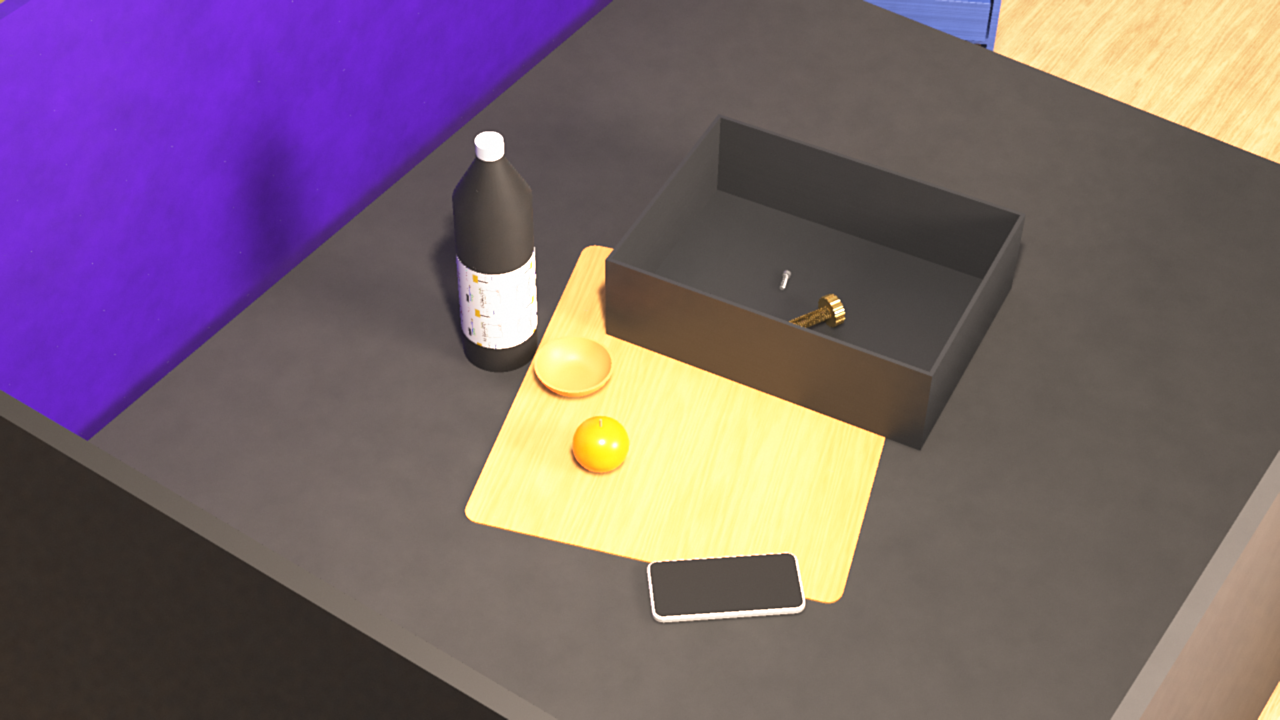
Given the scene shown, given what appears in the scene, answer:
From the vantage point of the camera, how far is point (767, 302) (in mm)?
2446

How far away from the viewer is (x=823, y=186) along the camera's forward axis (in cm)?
250.1

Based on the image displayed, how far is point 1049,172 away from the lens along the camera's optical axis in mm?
2629

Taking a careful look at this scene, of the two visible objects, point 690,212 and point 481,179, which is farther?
point 690,212

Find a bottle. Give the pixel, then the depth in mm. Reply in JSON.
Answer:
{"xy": [495, 260], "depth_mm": 2241}

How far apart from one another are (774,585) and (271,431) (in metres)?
0.601

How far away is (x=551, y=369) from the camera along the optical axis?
7.736ft

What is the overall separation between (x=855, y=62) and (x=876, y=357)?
2.297ft

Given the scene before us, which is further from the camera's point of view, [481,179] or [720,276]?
[720,276]

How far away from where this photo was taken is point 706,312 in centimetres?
230.1

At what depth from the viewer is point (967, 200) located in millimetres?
2408

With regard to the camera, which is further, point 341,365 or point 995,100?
point 995,100

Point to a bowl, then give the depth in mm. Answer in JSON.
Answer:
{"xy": [574, 365], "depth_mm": 2367}

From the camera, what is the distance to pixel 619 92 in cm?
273.8

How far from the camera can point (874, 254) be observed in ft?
8.227

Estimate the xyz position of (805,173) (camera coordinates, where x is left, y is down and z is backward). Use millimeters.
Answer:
(-204, -229, -2501)

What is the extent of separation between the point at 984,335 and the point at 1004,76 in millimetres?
515

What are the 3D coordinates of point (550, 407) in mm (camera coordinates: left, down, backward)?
(102, 54, -2325)

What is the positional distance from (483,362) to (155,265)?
38.7 centimetres
